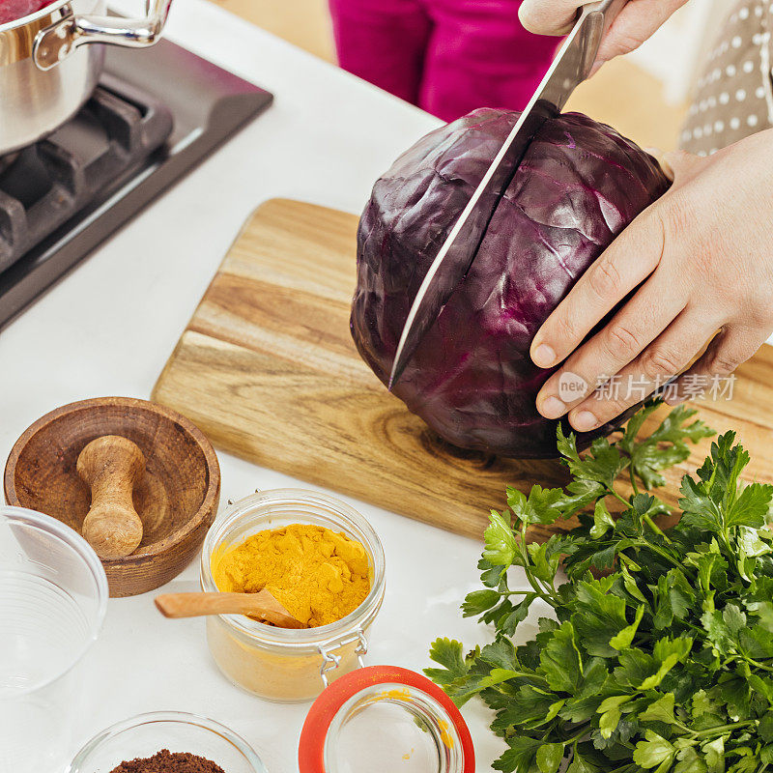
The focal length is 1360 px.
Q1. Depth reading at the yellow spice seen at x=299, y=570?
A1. 73.3cm

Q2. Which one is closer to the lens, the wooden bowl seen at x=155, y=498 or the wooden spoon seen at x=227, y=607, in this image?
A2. the wooden spoon

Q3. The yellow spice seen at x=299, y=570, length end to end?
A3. 8.5cm

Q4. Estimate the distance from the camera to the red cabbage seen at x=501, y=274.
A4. 75.7cm

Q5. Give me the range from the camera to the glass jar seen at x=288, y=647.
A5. 70.3cm

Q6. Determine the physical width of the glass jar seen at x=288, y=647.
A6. 9.4cm

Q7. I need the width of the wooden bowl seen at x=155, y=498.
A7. 11.8cm

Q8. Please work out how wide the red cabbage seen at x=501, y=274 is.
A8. 18.8cm

